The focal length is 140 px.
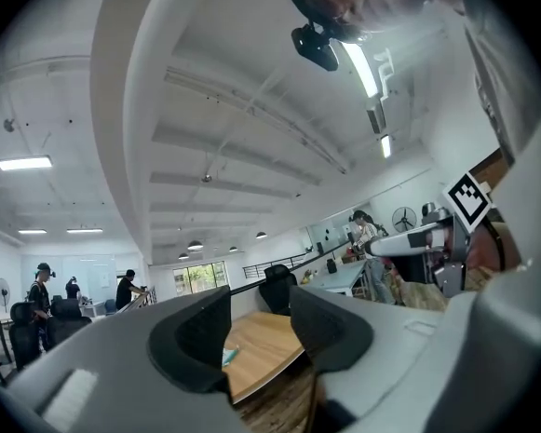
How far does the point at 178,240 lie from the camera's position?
22.321 feet

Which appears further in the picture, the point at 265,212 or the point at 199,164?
the point at 265,212

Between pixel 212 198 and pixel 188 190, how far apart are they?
1.059 meters

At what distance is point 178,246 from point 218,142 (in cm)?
664.3

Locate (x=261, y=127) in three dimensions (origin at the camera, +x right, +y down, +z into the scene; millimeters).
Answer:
(-174, -1819, 2603)

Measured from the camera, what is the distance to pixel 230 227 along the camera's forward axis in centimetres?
698.1

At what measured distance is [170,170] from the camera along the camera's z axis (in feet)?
9.700

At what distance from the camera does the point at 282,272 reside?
1.589 meters

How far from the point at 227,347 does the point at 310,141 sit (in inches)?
141.12

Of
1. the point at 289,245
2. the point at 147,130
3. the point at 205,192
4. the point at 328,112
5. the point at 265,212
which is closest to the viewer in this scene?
the point at 147,130

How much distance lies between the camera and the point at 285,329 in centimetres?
80.1

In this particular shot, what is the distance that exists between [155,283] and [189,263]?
6.753ft

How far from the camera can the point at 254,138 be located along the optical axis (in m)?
2.852

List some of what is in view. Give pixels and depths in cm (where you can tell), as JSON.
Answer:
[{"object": "distant table", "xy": [262, 344], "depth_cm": 67.0}, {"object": "pouch", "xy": [230, 356]}]

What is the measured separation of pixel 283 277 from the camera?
5.208 feet

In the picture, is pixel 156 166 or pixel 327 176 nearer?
pixel 156 166

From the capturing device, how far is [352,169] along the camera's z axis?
16.507 ft

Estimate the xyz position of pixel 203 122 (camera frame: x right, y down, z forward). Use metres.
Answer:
(-1.165, -1.685, 2.098)
